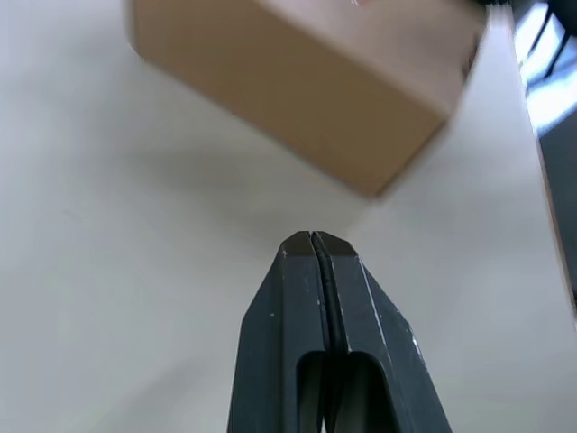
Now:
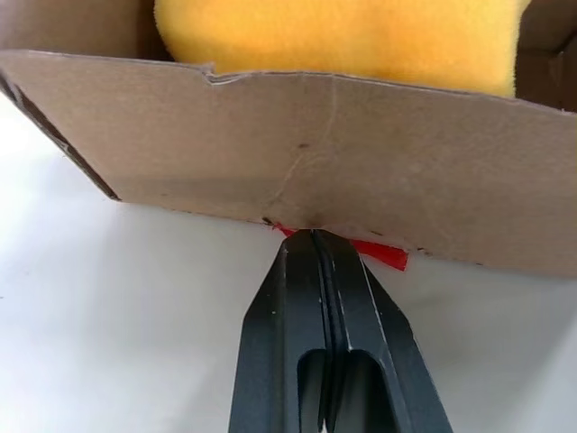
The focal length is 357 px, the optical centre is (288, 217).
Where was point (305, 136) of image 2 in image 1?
moved
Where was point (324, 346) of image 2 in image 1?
on the gripper
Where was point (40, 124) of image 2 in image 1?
out of view
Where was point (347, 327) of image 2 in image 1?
on the gripper
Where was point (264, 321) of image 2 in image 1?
on the gripper
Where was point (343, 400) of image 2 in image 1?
on the gripper
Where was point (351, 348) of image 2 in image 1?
on the gripper
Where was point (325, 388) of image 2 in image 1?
on the gripper
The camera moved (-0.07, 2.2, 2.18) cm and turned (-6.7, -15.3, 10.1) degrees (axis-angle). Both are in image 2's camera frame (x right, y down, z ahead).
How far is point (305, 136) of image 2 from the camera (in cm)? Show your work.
Same point in image 1: it moved, so can't triangulate
Depth ≈ 6.4 cm
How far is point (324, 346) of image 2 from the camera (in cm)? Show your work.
Same point in image 1: it moves with the camera, so can't triangulate
Depth ≈ 5.7 cm
